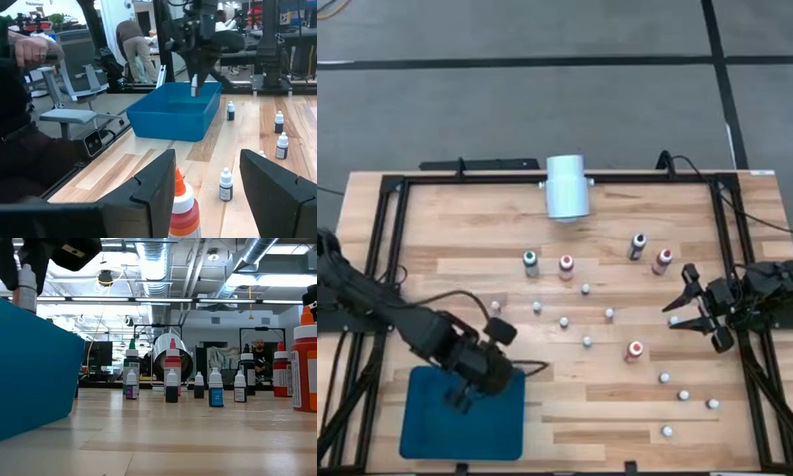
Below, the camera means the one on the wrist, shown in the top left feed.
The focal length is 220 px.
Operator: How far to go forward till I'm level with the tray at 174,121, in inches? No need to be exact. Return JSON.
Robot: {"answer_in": 13}
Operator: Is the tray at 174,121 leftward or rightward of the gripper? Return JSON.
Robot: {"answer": "left"}
